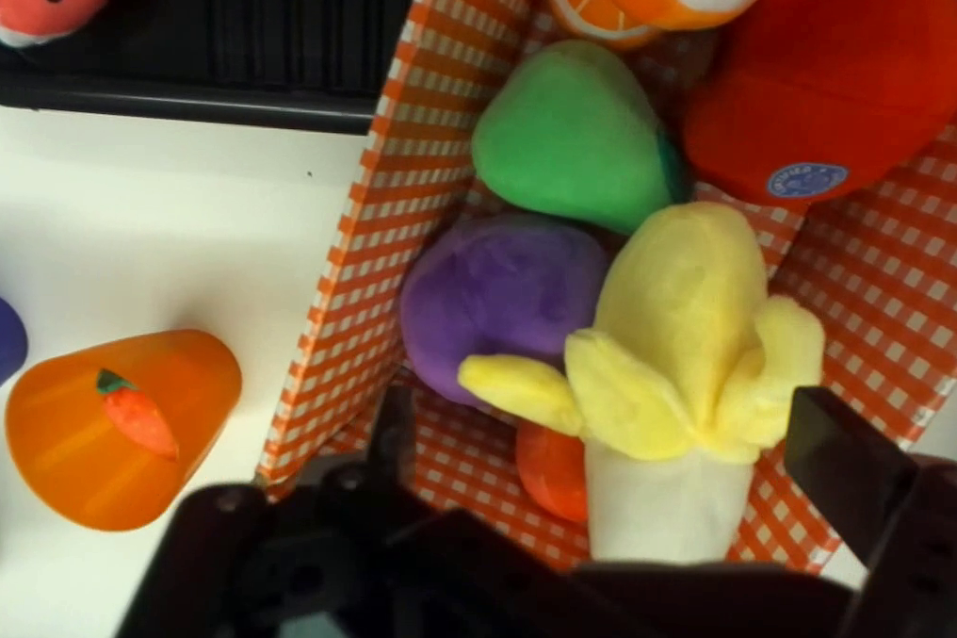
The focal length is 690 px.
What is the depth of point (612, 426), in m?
0.20
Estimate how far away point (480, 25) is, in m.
0.22
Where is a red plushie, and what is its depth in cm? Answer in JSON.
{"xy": [838, 84], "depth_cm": 18.8}
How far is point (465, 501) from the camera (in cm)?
27.4
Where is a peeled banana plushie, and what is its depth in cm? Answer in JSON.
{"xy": [689, 319], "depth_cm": 20.1}
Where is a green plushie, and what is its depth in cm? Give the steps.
Location: (575, 149)
Endpoints: (501, 198), (647, 99)
Apparent size = √((647 - 501)² + (198 - 99)²) = 176 px
Actual size ≈ 5.8 cm
Distance from the camera = focal length · actual size / apparent size = 690 · 5.8 / 176 = 22.7 cm
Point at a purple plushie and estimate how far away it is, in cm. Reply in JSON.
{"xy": [499, 304], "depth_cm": 24.2}
